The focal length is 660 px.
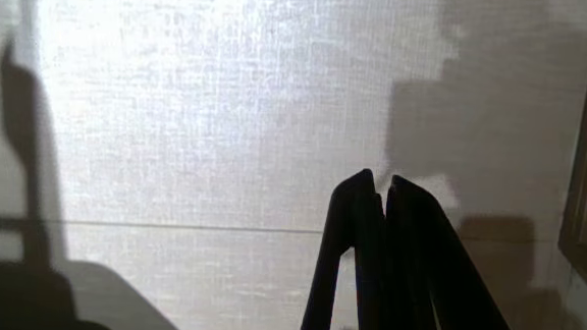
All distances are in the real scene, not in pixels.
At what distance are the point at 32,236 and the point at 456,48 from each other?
35.7cm

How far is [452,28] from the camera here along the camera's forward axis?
476 millimetres

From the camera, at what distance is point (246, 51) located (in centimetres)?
49.0

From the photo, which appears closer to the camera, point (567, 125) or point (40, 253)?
point (567, 125)

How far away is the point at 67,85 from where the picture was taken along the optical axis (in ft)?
1.653

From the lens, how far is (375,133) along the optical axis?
19.50 inches

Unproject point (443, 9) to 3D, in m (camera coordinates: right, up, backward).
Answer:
(0.108, 0.110, -0.474)

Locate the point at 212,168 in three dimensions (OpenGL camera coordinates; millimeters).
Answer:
(-61, -3, -509)

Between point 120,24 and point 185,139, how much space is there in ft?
0.305

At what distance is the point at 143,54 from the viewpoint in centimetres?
49.5

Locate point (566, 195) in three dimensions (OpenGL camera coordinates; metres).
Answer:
(0.209, -0.023, -0.493)

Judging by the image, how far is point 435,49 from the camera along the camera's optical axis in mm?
480

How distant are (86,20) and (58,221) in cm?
15.6

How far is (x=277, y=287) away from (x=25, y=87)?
0.796 feet

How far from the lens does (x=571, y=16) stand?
46.9 cm

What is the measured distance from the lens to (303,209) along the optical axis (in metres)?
0.511

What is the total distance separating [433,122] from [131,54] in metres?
0.227

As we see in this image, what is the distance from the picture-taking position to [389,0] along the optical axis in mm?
476

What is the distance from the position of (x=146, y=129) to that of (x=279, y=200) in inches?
4.46
